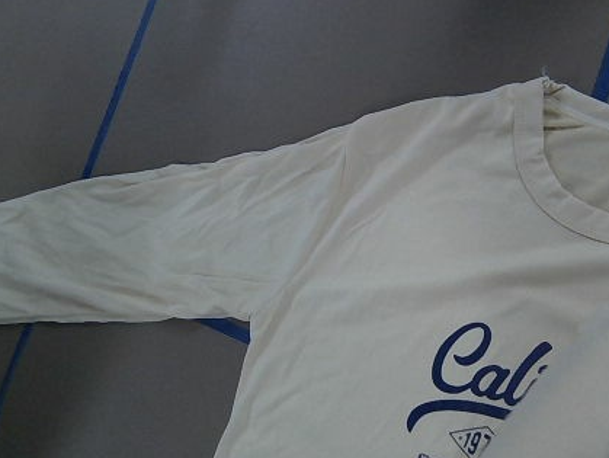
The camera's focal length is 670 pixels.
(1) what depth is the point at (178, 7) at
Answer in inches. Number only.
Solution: 23.3
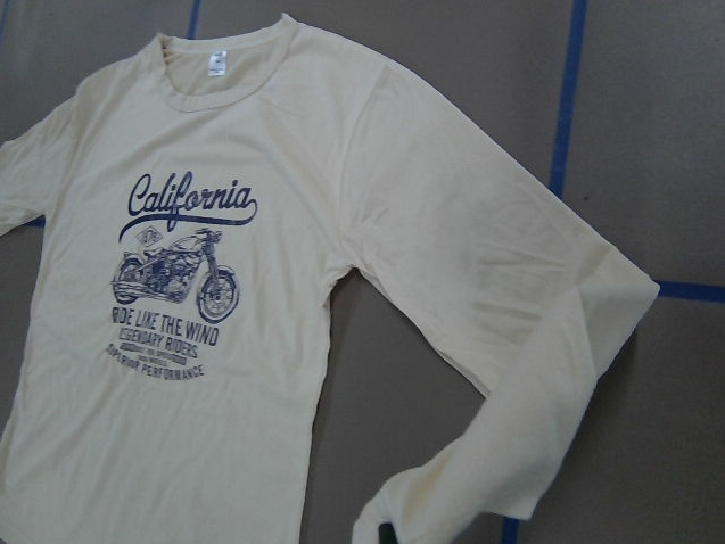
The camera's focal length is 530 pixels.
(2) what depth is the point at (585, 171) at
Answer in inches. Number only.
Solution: 14.5
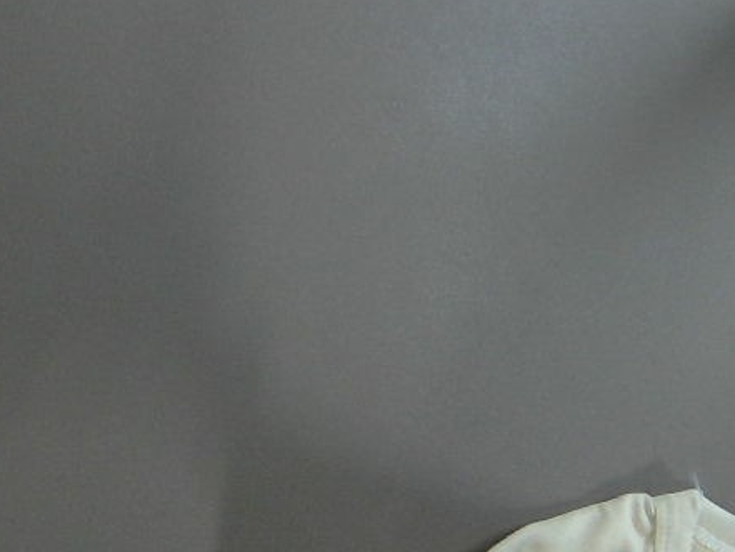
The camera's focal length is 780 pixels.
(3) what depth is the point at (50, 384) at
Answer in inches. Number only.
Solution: 8.3
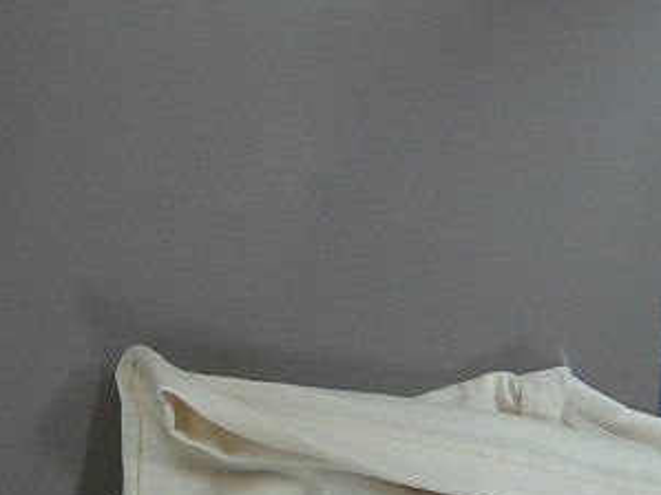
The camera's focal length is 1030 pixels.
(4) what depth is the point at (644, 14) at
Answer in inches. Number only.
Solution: 16.1
